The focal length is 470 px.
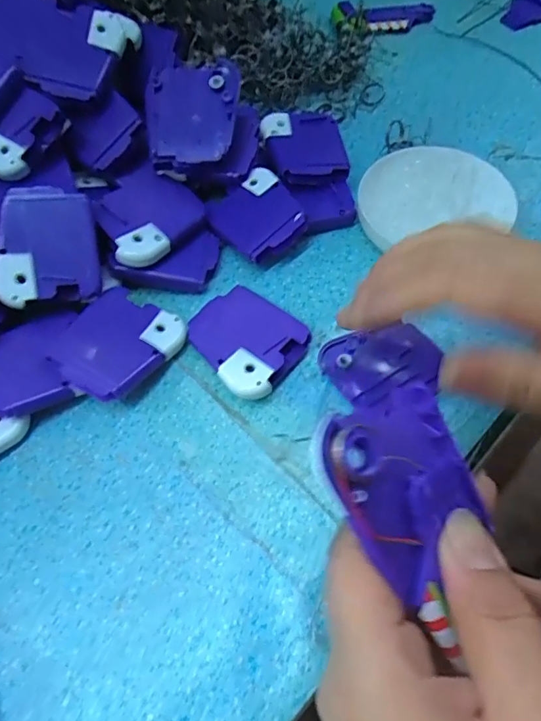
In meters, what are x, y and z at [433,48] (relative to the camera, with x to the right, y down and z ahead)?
(0.137, -0.262, 0.391)

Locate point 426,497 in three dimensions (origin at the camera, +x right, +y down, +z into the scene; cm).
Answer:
(4.8, 4.2, 14.3)

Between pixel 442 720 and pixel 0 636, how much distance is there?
0.594 feet

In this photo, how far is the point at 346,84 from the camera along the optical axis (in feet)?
1.181

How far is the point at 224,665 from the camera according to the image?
0.190 meters

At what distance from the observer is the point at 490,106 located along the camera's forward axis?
0.351 m

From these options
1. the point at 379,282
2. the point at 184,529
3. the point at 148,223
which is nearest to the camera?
the point at 379,282

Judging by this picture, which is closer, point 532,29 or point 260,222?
point 260,222

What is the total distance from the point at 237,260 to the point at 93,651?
213 millimetres

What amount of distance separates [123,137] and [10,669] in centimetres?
28.2

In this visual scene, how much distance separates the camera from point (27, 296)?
240 mm

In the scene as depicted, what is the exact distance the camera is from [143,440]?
237 mm

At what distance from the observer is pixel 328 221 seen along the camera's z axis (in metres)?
0.291

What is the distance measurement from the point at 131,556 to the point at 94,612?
26 mm

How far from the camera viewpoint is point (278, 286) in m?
0.280

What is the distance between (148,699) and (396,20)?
0.509 m

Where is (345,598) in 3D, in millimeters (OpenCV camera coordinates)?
(21, 66, 129)

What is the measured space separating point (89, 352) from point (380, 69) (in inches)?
12.52

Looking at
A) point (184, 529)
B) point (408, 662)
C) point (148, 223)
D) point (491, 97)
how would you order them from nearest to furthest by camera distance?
point (408, 662), point (184, 529), point (148, 223), point (491, 97)

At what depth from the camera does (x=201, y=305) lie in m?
0.275

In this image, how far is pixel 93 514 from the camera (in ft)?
0.725

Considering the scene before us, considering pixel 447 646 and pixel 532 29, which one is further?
pixel 532 29

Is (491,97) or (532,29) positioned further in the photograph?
(532,29)
